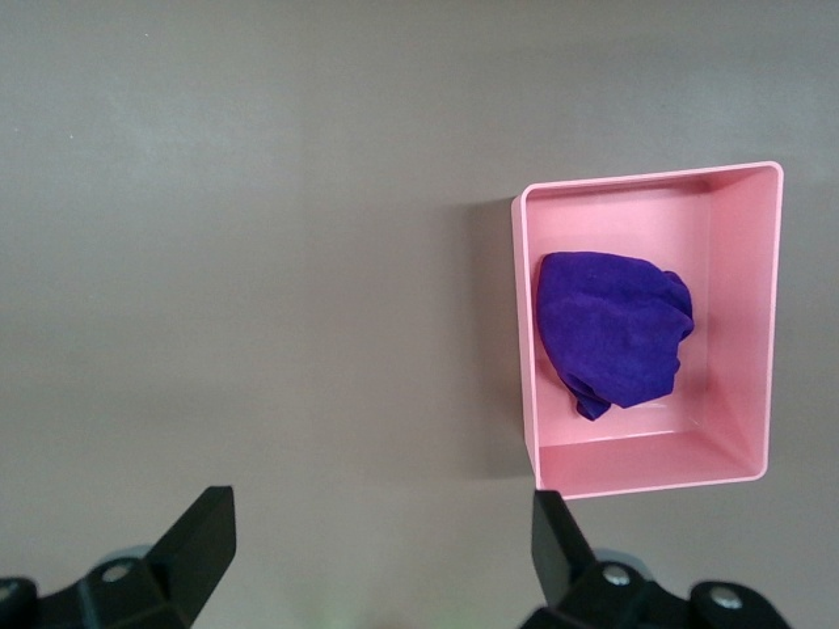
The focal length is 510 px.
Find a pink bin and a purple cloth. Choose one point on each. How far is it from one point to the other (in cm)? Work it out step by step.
Pink bin: at (705, 223), depth ≈ 56.8 cm
Purple cloth: at (612, 313), depth ≈ 55.9 cm
Difference across the image ≈ 15.0 cm
Depth difference = 56.8 − 55.9 = 0.9 cm
Total distance = √(difference across the image² + depth difference²) = √(15.0² + 0.9²) = 15.0 cm
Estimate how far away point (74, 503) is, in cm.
62.2
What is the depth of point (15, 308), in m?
0.570
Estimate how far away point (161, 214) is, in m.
0.552
